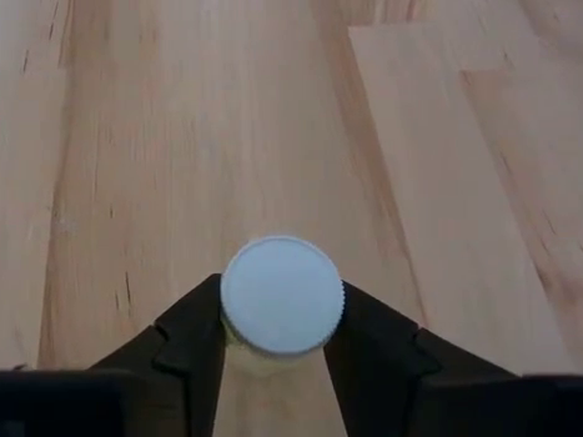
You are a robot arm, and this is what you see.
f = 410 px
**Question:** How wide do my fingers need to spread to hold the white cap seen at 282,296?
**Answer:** The white cap seen at 282,296 measures 1.0 inches across.

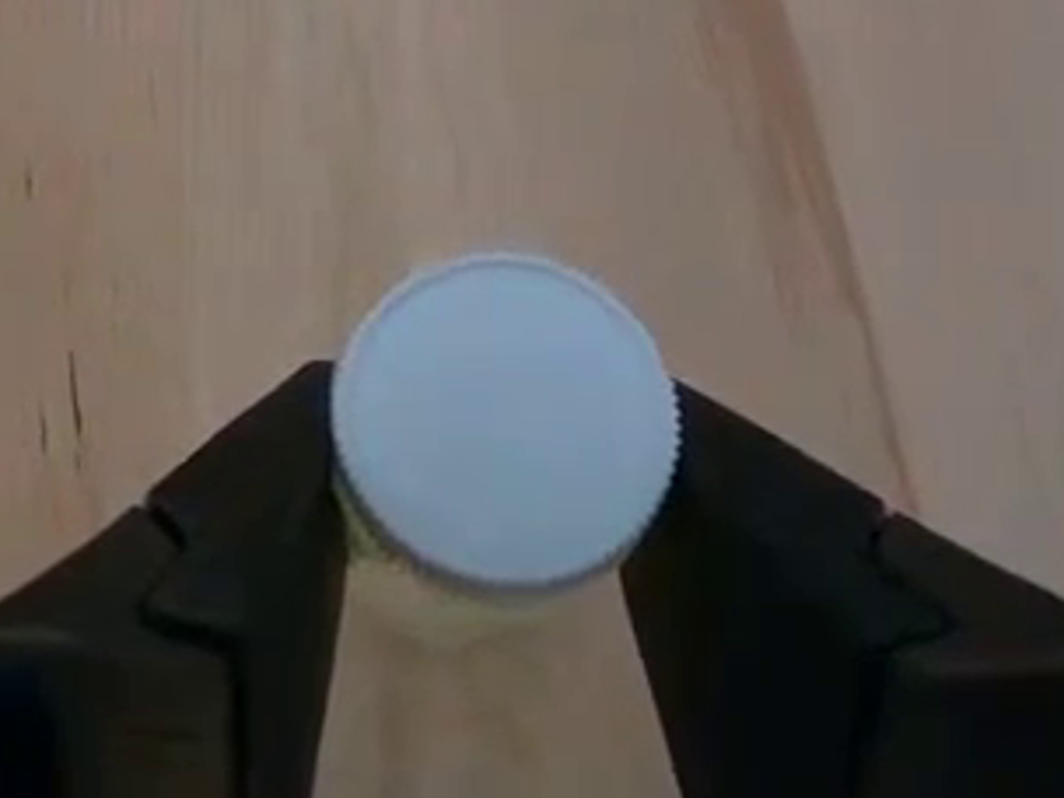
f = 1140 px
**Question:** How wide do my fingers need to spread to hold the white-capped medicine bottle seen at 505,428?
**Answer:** The white-capped medicine bottle seen at 505,428 measures 1.0 inches across.

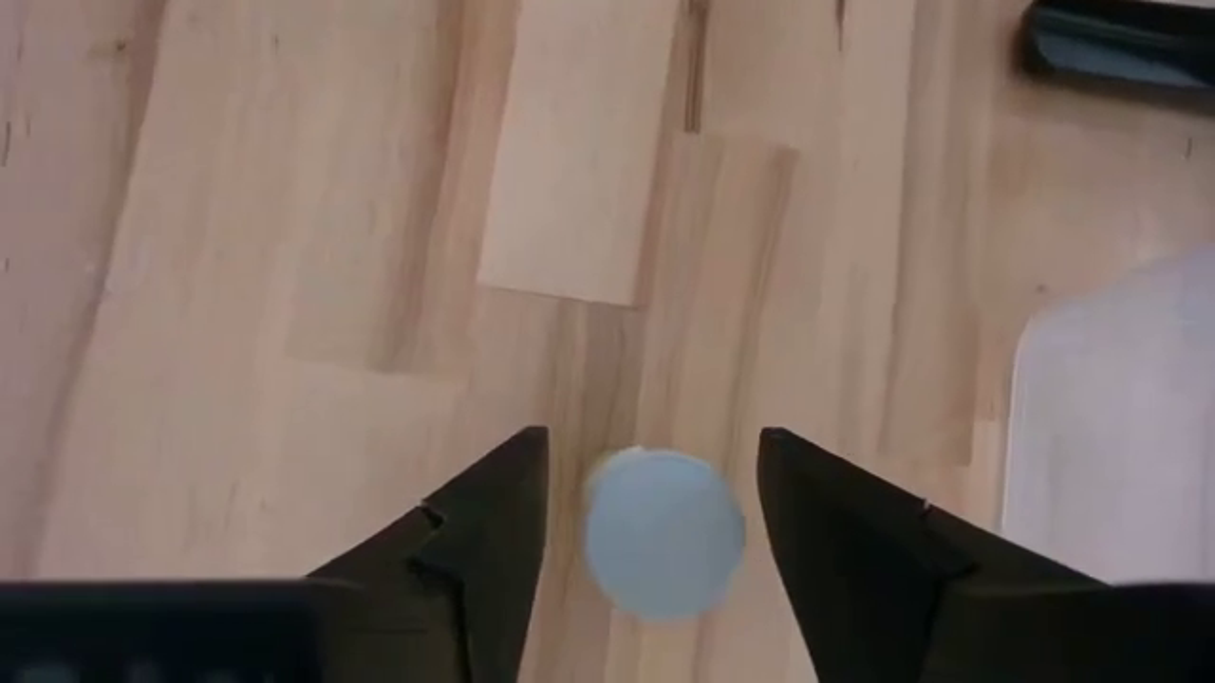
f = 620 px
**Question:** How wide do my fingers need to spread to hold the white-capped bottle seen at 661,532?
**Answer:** The white-capped bottle seen at 661,532 measures 1.0 inches across.

